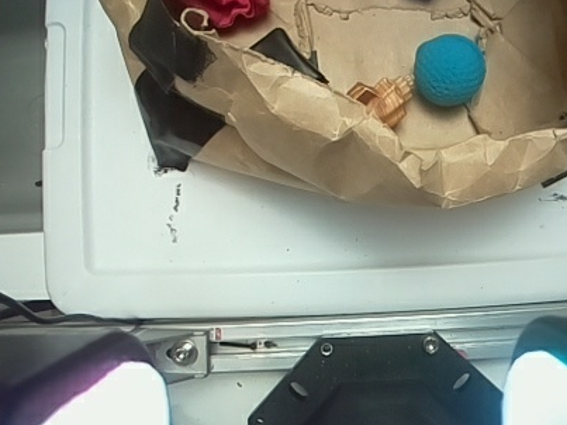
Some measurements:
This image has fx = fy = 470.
Under 20 inches from the camera, the spot at (117,10)? (yes/no)
yes
Which has the lower depth value, the spot at (562,52) or the spot at (185,55)?
the spot at (185,55)
How far is it from the spot at (367,45) over to the spot at (185,55)? Use inches.
5.3 inches
Distance of the spot at (367,45) from the lens? Use inches.
10.9 inches
